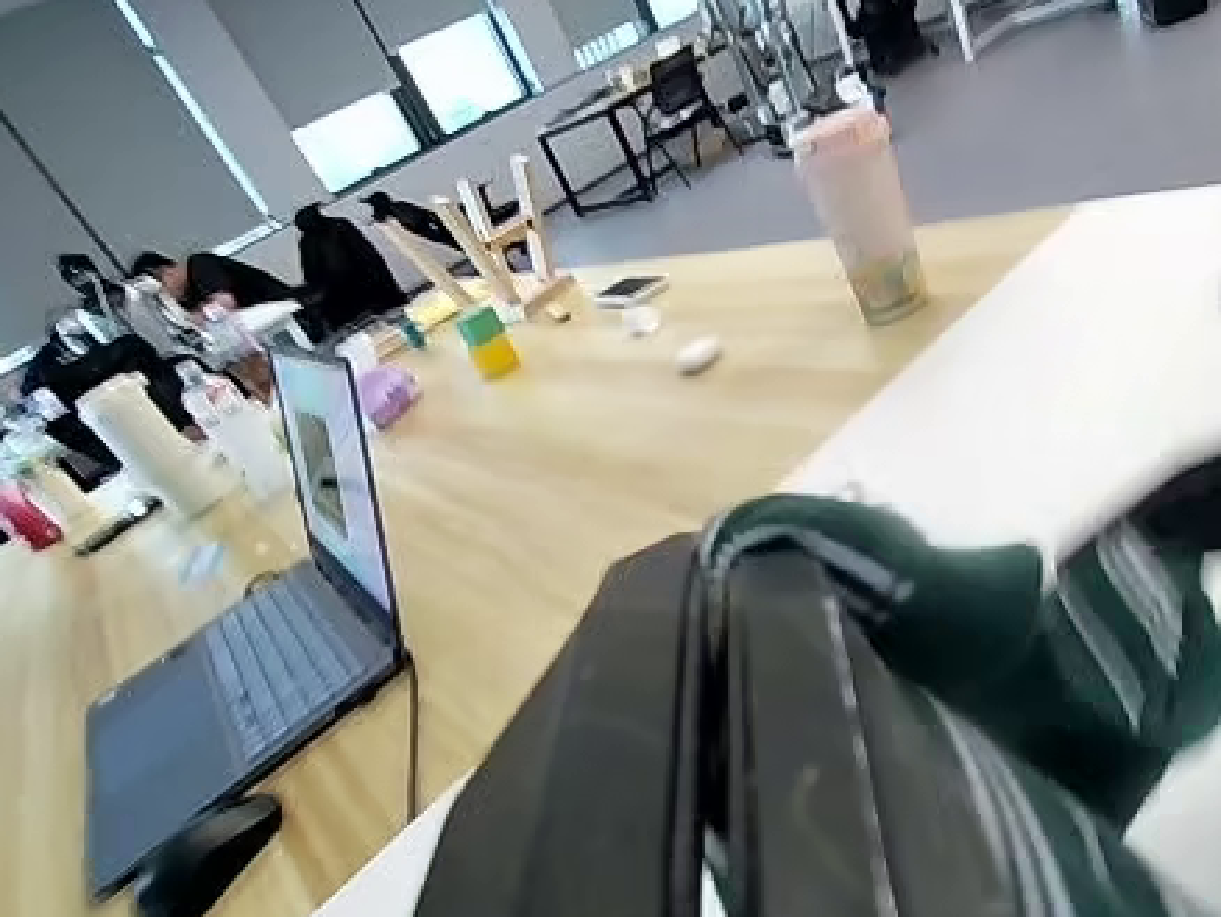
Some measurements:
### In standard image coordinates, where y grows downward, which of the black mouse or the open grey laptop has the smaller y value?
the open grey laptop

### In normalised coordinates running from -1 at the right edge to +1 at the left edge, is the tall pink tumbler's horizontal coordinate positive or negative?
negative

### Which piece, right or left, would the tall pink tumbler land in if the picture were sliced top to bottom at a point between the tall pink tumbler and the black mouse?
right

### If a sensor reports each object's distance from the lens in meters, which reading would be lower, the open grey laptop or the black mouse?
the black mouse

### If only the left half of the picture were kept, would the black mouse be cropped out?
no

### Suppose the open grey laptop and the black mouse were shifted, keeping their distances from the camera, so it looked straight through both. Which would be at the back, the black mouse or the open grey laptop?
the open grey laptop

